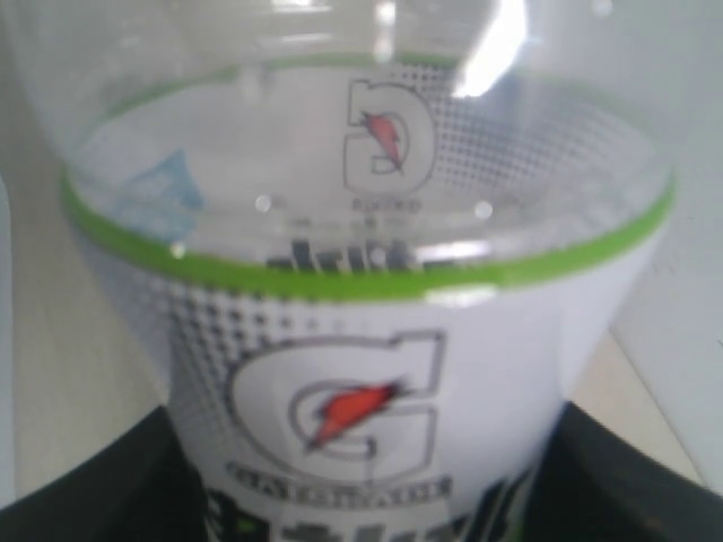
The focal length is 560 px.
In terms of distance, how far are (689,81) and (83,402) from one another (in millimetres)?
260

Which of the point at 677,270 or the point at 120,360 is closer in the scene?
the point at 120,360

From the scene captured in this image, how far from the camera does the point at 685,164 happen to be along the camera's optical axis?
246mm

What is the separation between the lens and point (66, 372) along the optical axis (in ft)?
0.558

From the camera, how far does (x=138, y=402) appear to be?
0.175 meters

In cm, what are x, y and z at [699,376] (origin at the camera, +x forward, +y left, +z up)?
(26.2, -15.8, -5.9)

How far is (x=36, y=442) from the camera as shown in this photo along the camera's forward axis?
158 mm

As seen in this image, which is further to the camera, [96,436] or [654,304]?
[654,304]

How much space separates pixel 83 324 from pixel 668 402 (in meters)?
0.265

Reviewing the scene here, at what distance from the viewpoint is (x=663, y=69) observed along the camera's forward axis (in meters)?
0.244

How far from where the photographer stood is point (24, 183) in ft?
0.635

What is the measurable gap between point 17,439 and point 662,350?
0.270m

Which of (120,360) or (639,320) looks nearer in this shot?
(120,360)

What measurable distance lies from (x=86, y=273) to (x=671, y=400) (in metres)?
0.268

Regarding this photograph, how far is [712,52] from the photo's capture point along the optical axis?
227 millimetres

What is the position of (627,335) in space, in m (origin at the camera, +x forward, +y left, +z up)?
(0.287, -0.137, -0.044)

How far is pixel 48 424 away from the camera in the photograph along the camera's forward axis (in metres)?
0.161

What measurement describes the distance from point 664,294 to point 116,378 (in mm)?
239

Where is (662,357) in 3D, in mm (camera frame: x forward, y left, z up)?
(275, -148, -53)

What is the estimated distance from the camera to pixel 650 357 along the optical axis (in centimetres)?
28.0

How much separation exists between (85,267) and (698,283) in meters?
0.252
